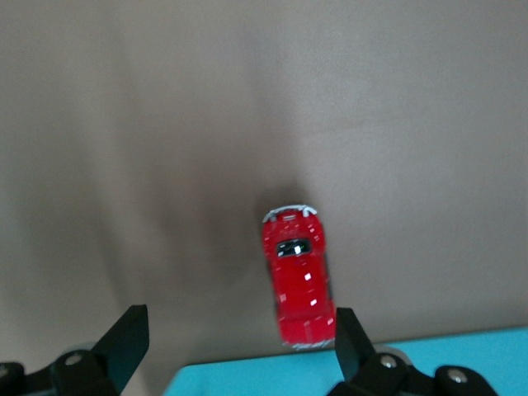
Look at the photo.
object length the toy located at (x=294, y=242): 103 millimetres
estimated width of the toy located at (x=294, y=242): 40 millimetres
